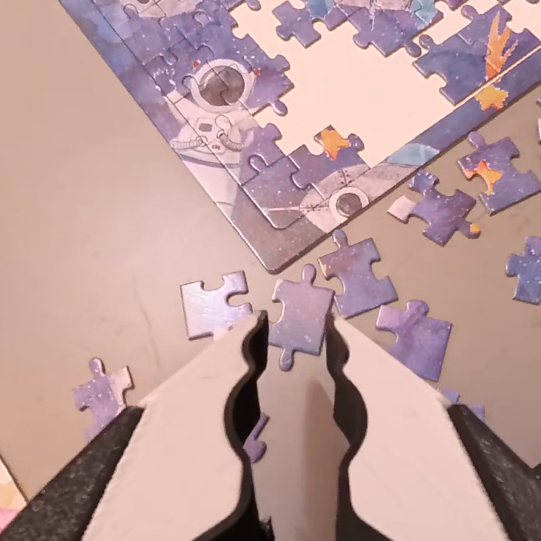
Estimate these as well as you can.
Guess how far the point at column 187, row 104 is from the lens. Use cm. Roughly is fine.
It's about 25 centimeters away.
Is it the case that the point at column 25, row 231 lies farther from the camera than the point at column 525, row 322? Reply YES or NO.
YES
depth of the point at column 354, row 231
Use cm. Roughly is fine.
Close to 21 centimeters.
